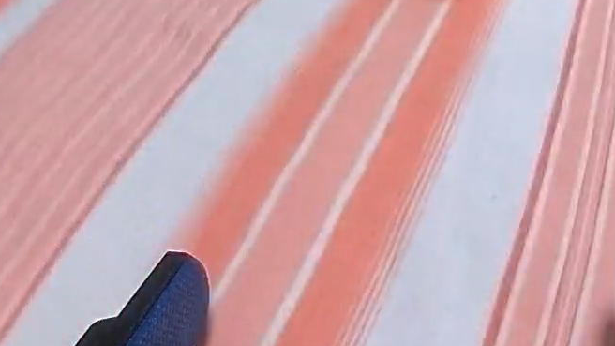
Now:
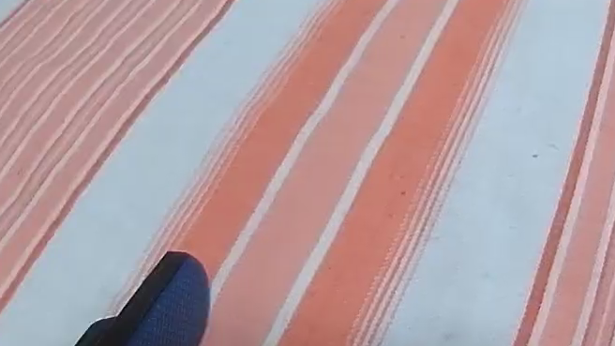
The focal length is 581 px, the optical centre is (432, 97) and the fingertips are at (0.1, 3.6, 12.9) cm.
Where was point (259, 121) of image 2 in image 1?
[241, 166]
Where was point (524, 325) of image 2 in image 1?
out of view
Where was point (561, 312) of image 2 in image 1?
[517, 339]
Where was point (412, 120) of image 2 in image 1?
[381, 164]
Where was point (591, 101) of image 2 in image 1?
[546, 146]
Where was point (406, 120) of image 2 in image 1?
[376, 164]
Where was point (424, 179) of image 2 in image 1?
[392, 219]
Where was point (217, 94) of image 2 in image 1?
[200, 140]
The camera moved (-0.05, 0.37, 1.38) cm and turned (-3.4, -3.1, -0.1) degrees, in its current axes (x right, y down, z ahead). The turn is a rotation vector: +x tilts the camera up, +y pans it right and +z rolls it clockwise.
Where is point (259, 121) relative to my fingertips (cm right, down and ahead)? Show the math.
In image 1: (241, 166)
Lens distortion: too large to triangulate
Depth ≈ 14.2 cm
Right of the camera ≈ -4.4 cm
Down from the camera ≈ 0.6 cm
From the fingertips = (right, down, depth) - fingertips = (-4.4, 0.6, 14.2) - (0.1, 3.6, 12.9) = (-4.5, -3.0, 1.3) cm
Between the fingers? no
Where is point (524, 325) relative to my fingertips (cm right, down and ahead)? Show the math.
In image 1: out of view, so can't triangulate
Depth ≈ 11.1 cm
Right of the camera ≈ 1.9 cm
Down from the camera ≈ 4.7 cm
From the fingertips = (right, down, depth) - fingertips = (1.9, 4.7, 11.1) - (0.1, 3.6, 12.9) = (1.8, 1.1, -1.8) cm
Between the fingers? yes
